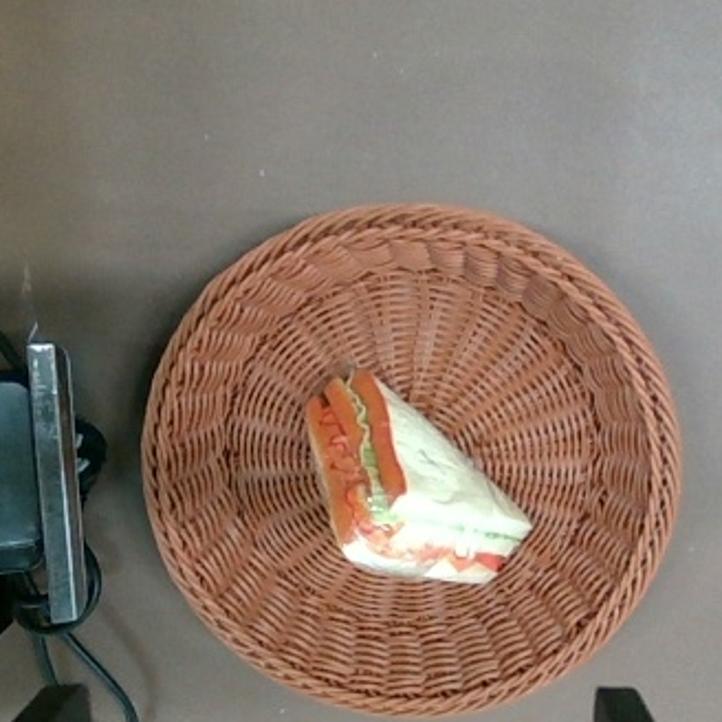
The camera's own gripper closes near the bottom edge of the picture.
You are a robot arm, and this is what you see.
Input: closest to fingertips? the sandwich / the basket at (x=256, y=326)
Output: sandwich
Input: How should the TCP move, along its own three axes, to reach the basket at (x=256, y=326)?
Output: left 7.4 cm, up 5.4 cm, forward 33.2 cm
